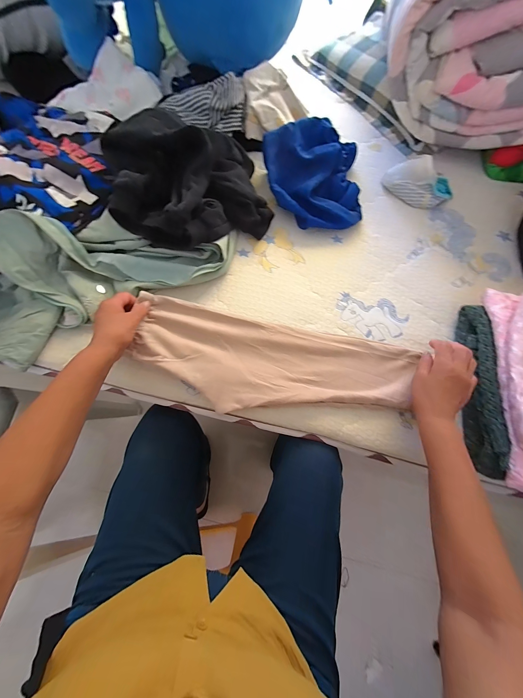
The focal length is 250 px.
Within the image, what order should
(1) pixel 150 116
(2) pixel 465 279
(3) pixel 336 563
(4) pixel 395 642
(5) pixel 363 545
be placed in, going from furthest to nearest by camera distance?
(5) pixel 363 545, (4) pixel 395 642, (2) pixel 465 279, (1) pixel 150 116, (3) pixel 336 563

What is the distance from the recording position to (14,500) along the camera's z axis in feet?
0.831

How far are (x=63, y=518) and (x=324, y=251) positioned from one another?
3.568 feet

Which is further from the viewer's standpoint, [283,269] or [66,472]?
[66,472]

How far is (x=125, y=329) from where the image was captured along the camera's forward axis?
1.284ft

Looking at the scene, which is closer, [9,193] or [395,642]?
[9,193]

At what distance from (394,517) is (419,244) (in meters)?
0.837

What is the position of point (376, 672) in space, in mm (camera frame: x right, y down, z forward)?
(305, 858, 674)

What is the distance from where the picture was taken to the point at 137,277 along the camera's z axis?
503 mm

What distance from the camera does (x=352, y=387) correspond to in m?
0.433

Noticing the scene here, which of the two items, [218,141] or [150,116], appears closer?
[150,116]

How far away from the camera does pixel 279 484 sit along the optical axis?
16.96 inches

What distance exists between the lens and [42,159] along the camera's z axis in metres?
0.465

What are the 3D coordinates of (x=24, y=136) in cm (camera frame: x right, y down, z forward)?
(-45.9, -40.9, 49.0)

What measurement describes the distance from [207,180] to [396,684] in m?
1.275

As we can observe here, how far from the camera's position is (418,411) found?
381 mm

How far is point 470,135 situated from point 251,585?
1.028 meters

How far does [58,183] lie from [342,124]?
0.721 meters

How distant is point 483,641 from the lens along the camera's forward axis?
24.0cm

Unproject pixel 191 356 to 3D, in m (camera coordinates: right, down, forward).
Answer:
(-0.119, 0.013, 0.432)

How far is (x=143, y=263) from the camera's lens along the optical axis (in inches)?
19.58

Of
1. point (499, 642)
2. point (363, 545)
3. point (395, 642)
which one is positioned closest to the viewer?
point (499, 642)

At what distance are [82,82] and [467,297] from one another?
1.026 meters
